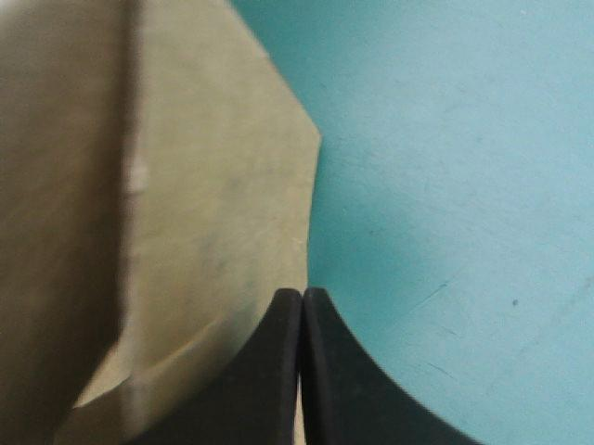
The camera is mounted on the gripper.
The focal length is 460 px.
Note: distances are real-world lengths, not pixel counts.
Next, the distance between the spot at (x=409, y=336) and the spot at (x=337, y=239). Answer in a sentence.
My estimate is 67mm.

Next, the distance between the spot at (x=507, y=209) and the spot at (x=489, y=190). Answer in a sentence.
My estimate is 14mm.

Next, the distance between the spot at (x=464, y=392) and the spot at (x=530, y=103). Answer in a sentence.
My estimate is 159mm.

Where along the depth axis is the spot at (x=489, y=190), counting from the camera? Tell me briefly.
Close to 247mm.

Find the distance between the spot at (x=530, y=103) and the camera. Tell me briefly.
Close to 243mm.

